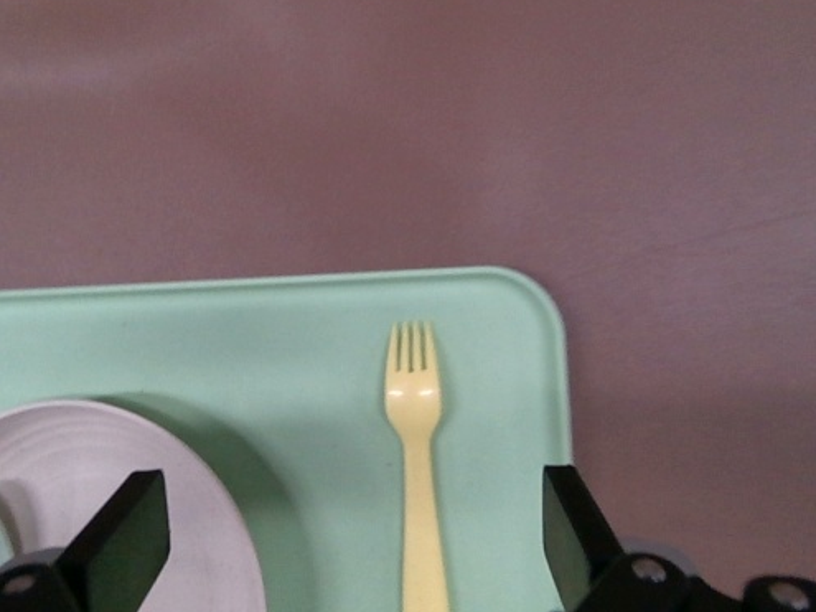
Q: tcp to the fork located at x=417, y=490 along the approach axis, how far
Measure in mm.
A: Still 131 mm.
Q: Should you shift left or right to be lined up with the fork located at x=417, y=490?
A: It's right for the fork located at x=417, y=490.
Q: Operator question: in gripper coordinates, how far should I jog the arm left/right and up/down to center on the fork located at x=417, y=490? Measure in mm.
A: It's 21 mm to the right and 72 mm down in the gripper's frame.
